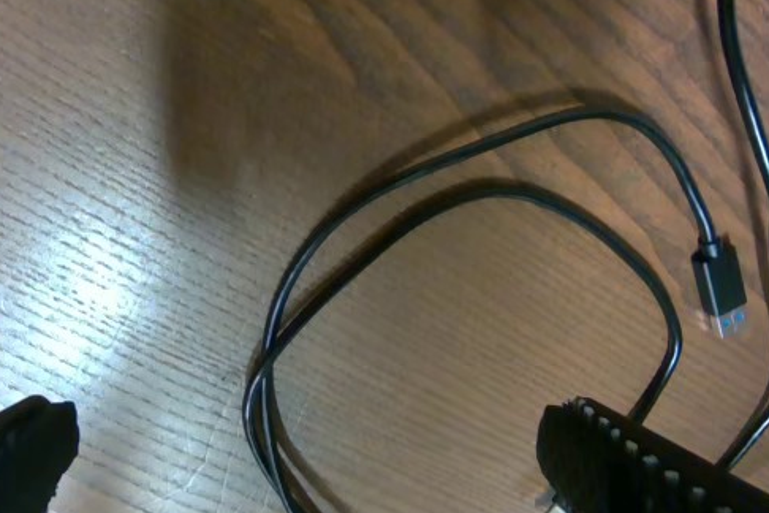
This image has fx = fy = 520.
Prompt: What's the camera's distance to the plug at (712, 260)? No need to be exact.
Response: Roughly 20 cm

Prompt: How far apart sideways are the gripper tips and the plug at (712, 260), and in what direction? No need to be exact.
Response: Right 16 cm

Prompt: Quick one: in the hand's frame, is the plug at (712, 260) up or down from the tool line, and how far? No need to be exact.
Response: Down 2 cm

